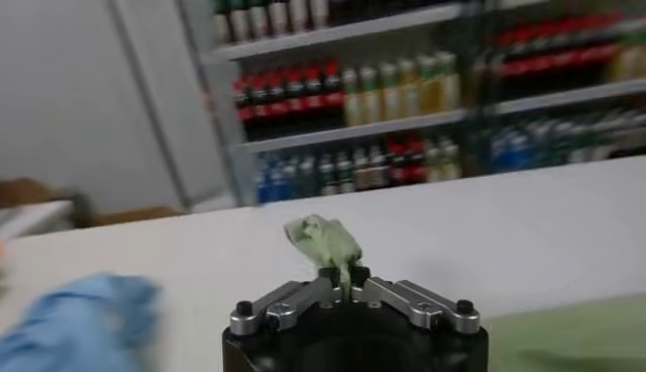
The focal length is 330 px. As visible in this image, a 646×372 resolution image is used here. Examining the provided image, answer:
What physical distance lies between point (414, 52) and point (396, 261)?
4.166 ft

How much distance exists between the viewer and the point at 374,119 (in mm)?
1303

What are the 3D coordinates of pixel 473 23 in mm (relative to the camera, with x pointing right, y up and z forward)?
(494, 548, 1083)

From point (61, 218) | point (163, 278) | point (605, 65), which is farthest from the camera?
point (605, 65)

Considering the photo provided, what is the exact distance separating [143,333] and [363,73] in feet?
3.679

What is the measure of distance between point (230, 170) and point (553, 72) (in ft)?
4.160

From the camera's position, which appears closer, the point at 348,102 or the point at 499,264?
the point at 499,264

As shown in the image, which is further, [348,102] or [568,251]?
[348,102]

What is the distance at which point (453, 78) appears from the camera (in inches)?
48.58

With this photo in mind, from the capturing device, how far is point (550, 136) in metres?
1.296

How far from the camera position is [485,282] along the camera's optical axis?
0.391 metres

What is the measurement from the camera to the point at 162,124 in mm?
2002

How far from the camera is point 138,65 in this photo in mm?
1852

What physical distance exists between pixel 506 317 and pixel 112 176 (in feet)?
7.915

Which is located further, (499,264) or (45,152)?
(45,152)

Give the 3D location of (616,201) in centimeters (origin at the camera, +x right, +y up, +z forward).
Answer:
(43.1, -1.5, 48.6)

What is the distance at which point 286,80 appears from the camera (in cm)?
128.1

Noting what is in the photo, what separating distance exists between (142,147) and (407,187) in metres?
1.949

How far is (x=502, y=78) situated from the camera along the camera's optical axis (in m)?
1.225

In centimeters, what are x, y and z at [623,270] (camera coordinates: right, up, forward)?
(34.0, -8.9, 37.4)

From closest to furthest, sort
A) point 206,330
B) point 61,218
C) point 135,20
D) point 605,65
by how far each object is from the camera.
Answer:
point 206,330
point 61,218
point 605,65
point 135,20

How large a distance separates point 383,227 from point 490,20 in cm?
91.0

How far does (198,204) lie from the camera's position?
219.4cm
